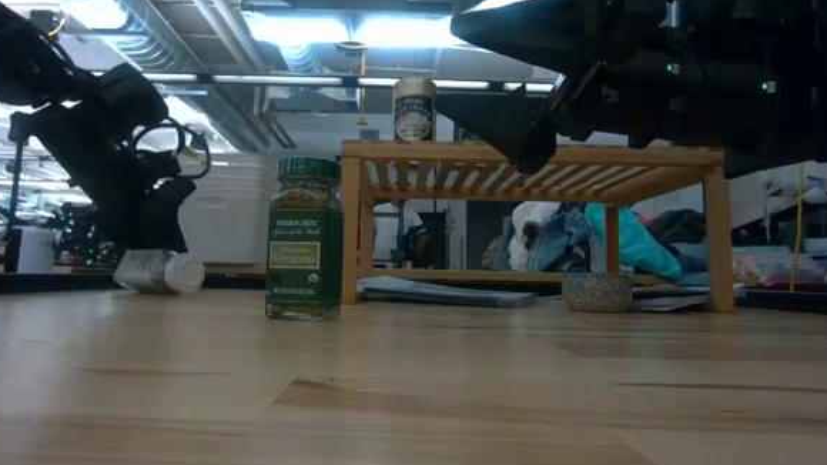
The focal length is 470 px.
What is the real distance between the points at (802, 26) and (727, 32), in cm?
6.8
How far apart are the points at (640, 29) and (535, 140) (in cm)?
16.4
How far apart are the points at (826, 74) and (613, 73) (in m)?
0.15
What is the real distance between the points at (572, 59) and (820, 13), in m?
0.21
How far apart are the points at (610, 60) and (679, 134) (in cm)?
10.1
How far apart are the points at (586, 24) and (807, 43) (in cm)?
16.9
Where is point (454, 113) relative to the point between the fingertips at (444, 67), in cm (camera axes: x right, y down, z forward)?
1.1, 2.2, 3.5
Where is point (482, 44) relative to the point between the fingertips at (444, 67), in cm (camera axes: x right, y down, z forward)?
1.7, 0.3, -4.5
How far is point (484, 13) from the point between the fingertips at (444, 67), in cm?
5.1
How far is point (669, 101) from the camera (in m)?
0.28
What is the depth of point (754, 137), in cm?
29.2
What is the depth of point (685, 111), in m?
0.28
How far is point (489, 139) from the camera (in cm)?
35.1
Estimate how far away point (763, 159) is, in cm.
28.6
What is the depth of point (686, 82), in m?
0.28
